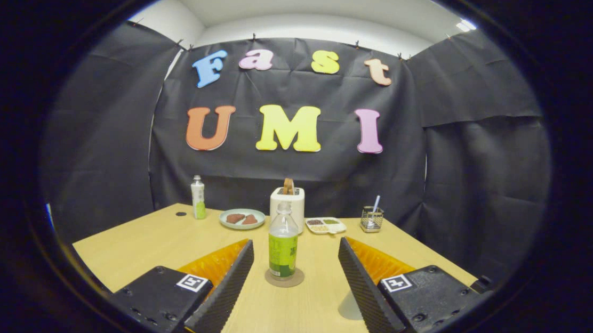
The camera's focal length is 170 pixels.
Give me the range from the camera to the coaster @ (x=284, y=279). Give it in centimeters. Approximately 31.1 centimeters.
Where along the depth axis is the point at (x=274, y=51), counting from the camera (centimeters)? It's roughly 93.0 centimeters from the lens.
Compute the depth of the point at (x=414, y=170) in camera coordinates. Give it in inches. Looks like 35.3 inches.
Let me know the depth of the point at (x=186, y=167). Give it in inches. 33.7 inches, roughly.
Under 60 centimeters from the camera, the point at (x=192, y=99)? no
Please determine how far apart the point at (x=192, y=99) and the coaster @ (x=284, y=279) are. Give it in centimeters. Roughly 118.3 centimeters in a straight line.
